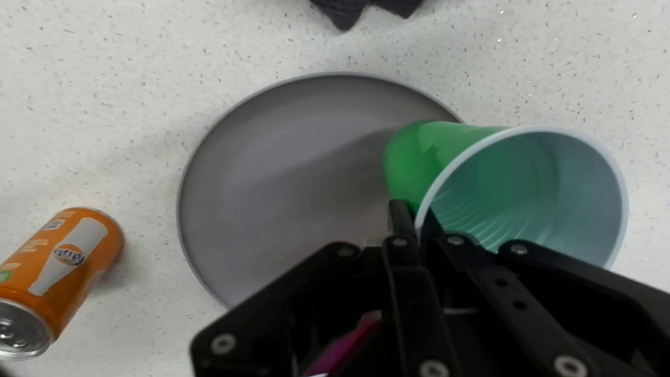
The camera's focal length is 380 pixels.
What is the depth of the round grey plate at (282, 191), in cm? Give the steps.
Real size ≈ 23.3 cm
Opposite edges: (179, 230), (445, 107)
Size in pixels = √((445 - 179)² + (230 - 107)²) = 293 px
Depth = focal length · real size / size in pixels = 380 · 23.3 / 293 = 30.2 cm
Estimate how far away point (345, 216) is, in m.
0.33
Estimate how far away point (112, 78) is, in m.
0.27
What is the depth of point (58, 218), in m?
0.30
